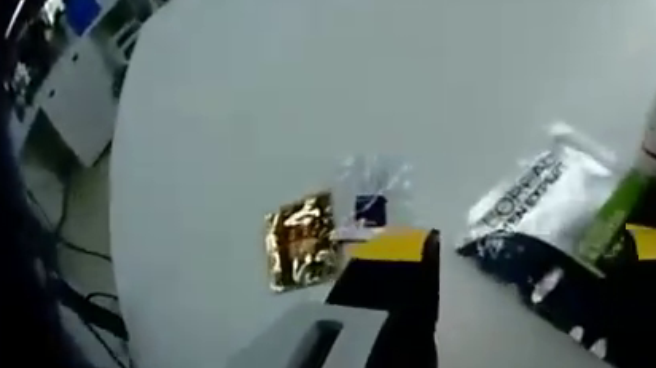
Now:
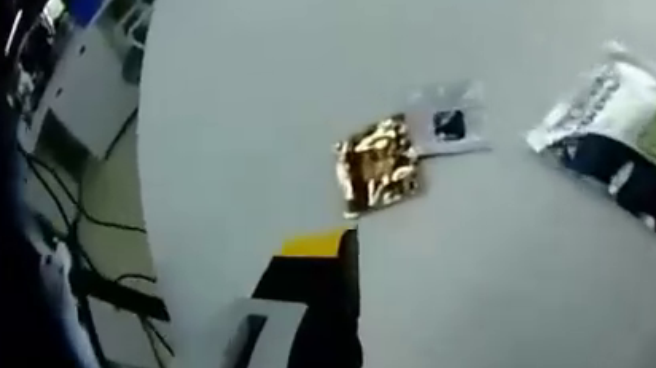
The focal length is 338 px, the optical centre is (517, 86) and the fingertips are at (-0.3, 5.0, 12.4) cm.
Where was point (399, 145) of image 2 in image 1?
[323, 225]
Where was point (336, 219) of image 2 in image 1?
[264, 290]
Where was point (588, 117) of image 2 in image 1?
[517, 213]
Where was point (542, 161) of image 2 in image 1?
[462, 259]
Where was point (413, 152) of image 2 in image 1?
[334, 235]
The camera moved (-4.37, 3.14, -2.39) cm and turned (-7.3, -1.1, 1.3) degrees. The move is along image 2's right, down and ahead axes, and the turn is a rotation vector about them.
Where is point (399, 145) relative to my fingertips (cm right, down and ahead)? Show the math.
Same point in image 1: (323, 225)
Lens distortion: too large to triangulate
Estimated depth: about 22.7 cm
Right of the camera: about -8.4 cm
Down from the camera: about 4.2 cm
Offset = (right, down, depth) - fingertips = (-8.4, 4.2, 22.7) - (-0.3, 5.0, 12.4) = (-8.1, -0.8, 10.3) cm
Between the fingers? no
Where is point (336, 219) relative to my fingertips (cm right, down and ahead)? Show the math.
Same point in image 1: (264, 290)
Lens distortion: too large to triangulate
Estimated depth: about 19.4 cm
Right of the camera: about -12.4 cm
Down from the camera: about 9.1 cm
Offset = (right, down, depth) - fingertips = (-12.4, 9.1, 19.4) - (-0.3, 5.0, 12.4) = (-12.1, 4.1, 7.0) cm
Between the fingers? no
